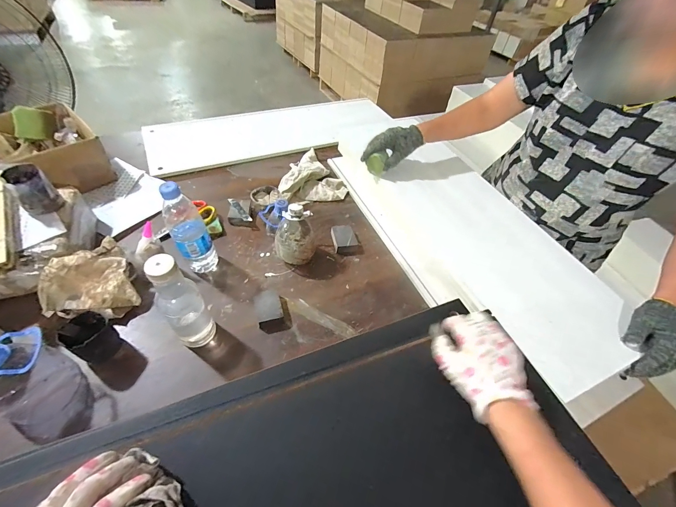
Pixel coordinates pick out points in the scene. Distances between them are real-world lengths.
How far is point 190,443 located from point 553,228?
2.683ft

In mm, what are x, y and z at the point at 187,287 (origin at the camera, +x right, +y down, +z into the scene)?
(-240, 54, 486)

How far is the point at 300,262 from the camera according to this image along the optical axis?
0.656 meters

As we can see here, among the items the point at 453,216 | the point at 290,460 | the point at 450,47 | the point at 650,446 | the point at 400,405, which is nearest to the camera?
the point at 290,460

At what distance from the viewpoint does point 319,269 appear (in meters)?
0.682

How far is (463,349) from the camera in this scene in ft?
1.194

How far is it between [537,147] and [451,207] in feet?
0.721

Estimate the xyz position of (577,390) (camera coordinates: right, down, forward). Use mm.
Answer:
(366, 210, 466)

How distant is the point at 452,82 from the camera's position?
7.128ft

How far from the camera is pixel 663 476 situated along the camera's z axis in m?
1.069

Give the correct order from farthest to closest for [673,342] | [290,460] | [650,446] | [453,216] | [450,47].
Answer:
[450,47], [650,446], [453,216], [673,342], [290,460]

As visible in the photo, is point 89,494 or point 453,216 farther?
point 453,216

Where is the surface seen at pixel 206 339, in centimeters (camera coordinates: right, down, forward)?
(-23.8, 15.5, 55.1)

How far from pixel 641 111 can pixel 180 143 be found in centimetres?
106.8

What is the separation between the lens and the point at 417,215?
76.7 centimetres

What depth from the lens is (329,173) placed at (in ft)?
2.935

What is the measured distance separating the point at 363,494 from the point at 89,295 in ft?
1.821

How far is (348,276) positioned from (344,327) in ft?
0.413

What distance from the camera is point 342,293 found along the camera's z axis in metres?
0.647

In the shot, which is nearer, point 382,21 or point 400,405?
point 400,405

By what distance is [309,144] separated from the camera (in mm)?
985

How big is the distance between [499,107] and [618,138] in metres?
0.263

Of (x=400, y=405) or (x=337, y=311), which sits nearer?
(x=400, y=405)
